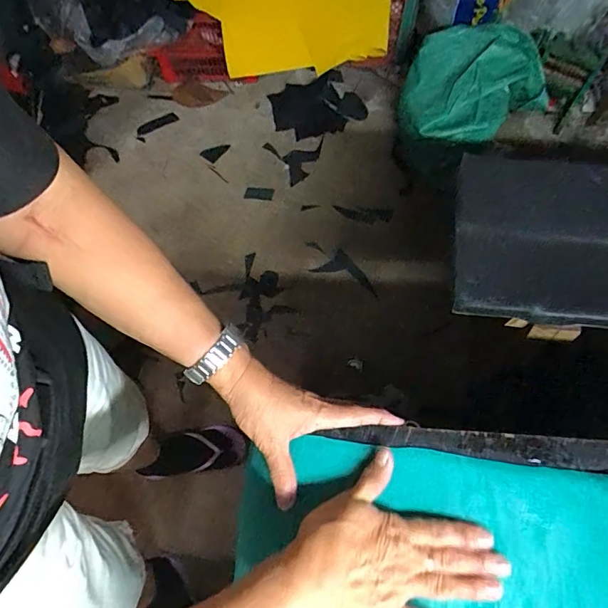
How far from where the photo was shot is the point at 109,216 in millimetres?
340

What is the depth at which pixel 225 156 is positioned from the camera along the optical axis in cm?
142.2

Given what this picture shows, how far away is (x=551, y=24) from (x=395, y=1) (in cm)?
38.9

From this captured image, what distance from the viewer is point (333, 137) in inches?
54.02

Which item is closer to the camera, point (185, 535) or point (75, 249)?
point (75, 249)

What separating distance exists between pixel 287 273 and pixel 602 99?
3.004ft

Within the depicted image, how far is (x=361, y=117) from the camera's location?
55.89 inches

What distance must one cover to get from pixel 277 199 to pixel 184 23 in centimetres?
56.3

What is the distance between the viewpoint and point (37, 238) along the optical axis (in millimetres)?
322

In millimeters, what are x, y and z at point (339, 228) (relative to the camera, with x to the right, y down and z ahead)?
(100, -212, 1288)

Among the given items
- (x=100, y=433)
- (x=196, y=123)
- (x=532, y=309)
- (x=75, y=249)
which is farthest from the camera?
(x=196, y=123)

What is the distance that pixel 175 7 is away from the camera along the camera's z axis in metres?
1.29

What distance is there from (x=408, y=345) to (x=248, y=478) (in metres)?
0.52

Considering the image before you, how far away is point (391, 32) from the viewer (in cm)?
126.7

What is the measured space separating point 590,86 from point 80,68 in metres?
1.43

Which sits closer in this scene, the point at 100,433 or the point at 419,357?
the point at 100,433

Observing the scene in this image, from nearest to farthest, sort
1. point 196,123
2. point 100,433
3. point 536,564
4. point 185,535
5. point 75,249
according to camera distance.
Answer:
point 75,249 < point 536,564 < point 100,433 < point 185,535 < point 196,123

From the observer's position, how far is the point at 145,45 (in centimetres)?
131.4

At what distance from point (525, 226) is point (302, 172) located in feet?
2.52

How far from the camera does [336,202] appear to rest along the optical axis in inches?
51.65

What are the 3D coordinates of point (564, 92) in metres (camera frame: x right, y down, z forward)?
(0.649, -0.526, 1.132)

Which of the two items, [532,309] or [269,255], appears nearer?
[532,309]

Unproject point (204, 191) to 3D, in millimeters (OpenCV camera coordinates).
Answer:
(-305, -347, 1400)
